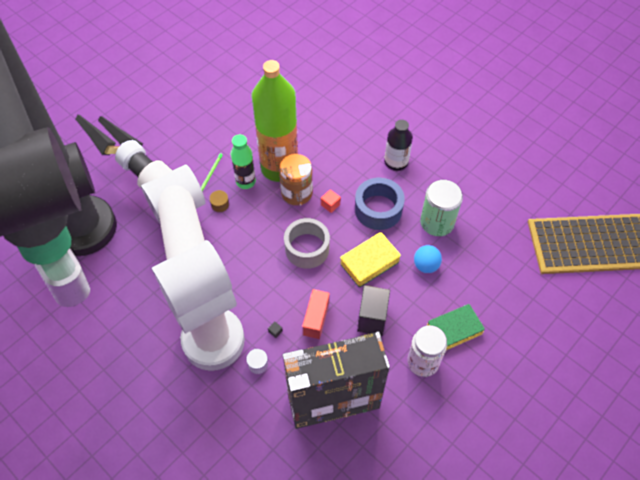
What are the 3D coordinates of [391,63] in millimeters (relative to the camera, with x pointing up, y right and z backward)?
(446, 181, -1735)

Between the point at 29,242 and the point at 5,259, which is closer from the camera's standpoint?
the point at 29,242

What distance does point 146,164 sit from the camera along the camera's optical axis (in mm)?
1404

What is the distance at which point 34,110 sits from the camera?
1127 mm

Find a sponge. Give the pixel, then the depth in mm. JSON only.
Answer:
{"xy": [458, 325], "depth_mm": 1334}

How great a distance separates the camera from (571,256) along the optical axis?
1.423 m

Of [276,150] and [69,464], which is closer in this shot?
[69,464]

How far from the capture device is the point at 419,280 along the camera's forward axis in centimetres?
141.3

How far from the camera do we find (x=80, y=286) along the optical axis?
896 mm

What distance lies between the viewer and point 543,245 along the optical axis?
143.7 cm

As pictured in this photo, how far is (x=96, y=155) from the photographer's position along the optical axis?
1.582 m

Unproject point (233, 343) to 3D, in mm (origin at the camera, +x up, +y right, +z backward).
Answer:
(-197, -164, -1304)

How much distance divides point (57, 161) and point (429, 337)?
2.363 ft

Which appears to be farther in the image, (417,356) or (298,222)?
(298,222)

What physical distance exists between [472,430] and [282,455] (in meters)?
0.349

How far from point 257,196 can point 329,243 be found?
200 mm

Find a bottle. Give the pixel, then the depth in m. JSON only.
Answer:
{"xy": [242, 163], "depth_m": 1.454}

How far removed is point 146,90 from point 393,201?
0.677 metres

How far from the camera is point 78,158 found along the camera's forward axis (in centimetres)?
127.8
